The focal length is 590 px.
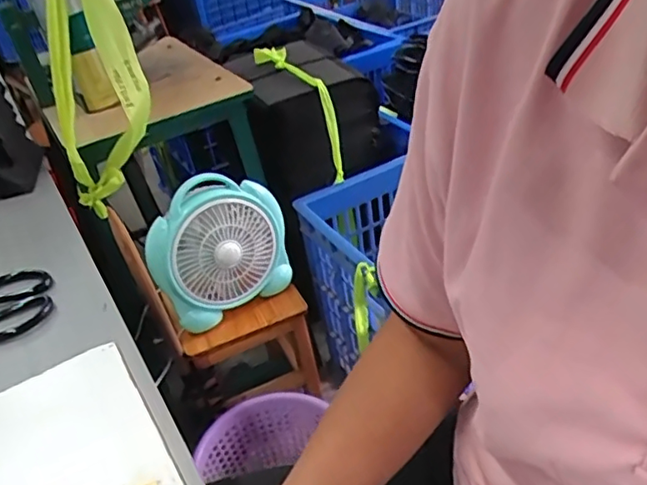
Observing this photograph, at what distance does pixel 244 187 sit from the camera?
3.248 ft

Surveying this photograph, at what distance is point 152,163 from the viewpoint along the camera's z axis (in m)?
2.13

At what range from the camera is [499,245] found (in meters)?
0.26

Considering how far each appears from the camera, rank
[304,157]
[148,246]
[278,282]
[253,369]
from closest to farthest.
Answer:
[148,246]
[278,282]
[304,157]
[253,369]

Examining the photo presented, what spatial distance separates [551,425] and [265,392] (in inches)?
34.69

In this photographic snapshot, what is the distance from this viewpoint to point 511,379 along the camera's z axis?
0.27 metres

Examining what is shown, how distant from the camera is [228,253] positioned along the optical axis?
3.237ft

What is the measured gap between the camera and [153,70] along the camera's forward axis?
3.930 ft

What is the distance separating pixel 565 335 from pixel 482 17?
13.8 cm

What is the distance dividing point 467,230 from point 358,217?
99.8 cm

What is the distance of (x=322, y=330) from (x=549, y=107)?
1313mm

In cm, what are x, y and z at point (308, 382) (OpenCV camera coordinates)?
(-2.8, 27.1, 115.4)

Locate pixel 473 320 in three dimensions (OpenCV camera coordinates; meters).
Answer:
(0.073, 0.038, 0.287)

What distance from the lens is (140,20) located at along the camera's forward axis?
109.1cm

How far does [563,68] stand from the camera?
21.0 cm

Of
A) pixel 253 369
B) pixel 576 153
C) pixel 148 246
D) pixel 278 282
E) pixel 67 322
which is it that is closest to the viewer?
pixel 576 153

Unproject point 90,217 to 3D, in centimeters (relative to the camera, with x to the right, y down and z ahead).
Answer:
(-39.3, -4.2, 100.3)

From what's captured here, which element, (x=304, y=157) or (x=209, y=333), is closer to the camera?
(x=209, y=333)

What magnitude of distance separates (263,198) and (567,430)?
803 mm

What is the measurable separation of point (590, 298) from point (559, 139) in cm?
6.4

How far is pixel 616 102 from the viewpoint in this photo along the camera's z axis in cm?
19.7

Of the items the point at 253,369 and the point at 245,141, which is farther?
the point at 253,369

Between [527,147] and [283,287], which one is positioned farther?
[283,287]
